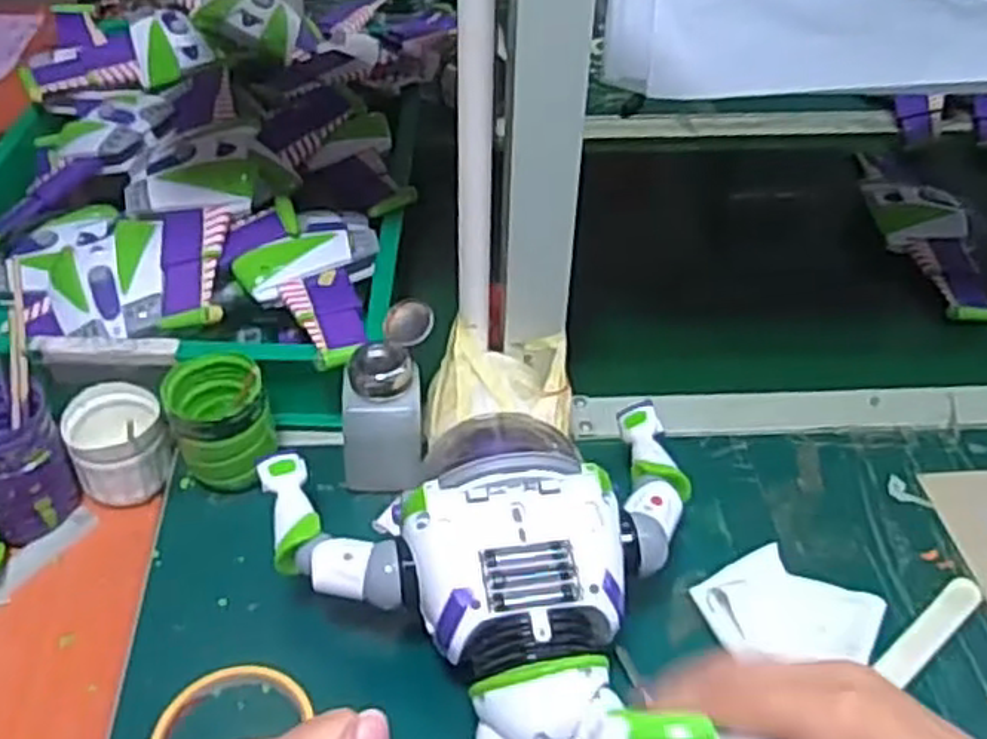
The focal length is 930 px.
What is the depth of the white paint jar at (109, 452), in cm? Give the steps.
Edge pixels: (116, 381), (116, 507)
Actual size ≈ 8.7 cm
Size in pixels = 507 - 381 = 126 px
Distance = focal length * actual size / size in pixels = 930 * 8.7 / 126 = 64.2 cm
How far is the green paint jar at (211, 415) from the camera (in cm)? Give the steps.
Edge pixels: (219, 354), (219, 492)
Actual size ≈ 9.3 cm
Size in pixels = 492 - 354 = 138 px
Distance = focal length * actual size / size in pixels = 930 * 9.3 / 138 = 62.7 cm
